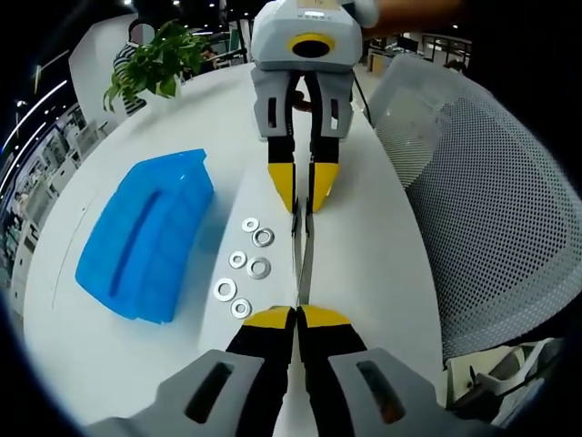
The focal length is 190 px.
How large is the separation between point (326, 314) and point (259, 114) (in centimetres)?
15.1

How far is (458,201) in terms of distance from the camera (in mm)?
146

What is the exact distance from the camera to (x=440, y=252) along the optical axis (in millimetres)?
155

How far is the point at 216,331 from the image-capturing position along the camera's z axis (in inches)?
4.64

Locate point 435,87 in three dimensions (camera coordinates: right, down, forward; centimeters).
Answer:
(21.9, -20.6, 18.5)

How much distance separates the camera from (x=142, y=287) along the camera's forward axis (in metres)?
0.091

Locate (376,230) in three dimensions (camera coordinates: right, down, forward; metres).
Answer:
(0.073, 0.010, 0.164)

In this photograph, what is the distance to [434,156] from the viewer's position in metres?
0.193

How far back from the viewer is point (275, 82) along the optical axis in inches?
4.98

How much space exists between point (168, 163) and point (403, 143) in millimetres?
337

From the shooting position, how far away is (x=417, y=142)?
9.07 inches

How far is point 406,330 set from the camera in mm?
109

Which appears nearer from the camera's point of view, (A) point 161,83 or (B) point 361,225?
(B) point 361,225

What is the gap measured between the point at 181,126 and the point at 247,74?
0.631 meters

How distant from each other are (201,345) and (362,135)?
0.330m

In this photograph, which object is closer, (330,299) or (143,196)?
(330,299)

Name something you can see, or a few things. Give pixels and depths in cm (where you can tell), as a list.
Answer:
- washers [254,269]: 15.0 cm
- container [141,237]: 17.1 cm
- mesh chair [491,209]
- tweezers [300,259]: 15.3 cm

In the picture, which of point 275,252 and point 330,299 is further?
point 275,252
